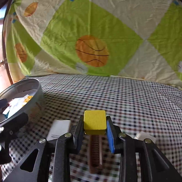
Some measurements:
As far as I can tell, the yellow block at pixel <95, 121> is 10 cm from the camera.
Looking at the white box at pixel <60, 130> and the brown ridged strip at pixel <95, 151>, what sits nearer the lens is the brown ridged strip.
The spot at pixel <131, 77> has a depth from the camera of 40 cm.
The camera is separated from the spot at pixel <125, 113> by 22 cm.
The spot at pixel <96, 56> sits deeper in the scene than the spot at pixel <105, 151>, by 24 cm.
The actual distance between the white box at pixel <60, 130> and the brown ridged strip at pixel <95, 151> is close to 8 cm.
